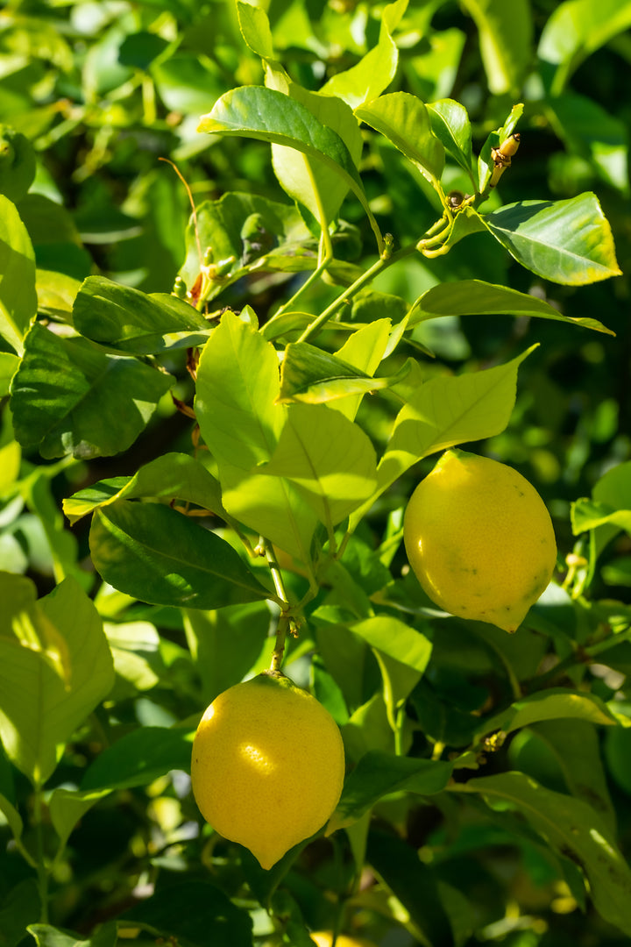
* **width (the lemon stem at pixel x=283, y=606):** 0.4 cm.
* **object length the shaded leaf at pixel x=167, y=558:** 8.5 cm.
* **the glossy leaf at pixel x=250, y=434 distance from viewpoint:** 58.4 cm.
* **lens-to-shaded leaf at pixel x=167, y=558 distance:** 63.2 cm.
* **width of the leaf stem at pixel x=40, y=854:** 0.3 cm.
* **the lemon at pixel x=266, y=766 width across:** 6.3 cm.
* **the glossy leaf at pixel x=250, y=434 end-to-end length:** 10.6 cm.
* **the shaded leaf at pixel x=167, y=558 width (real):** 4.1 cm.
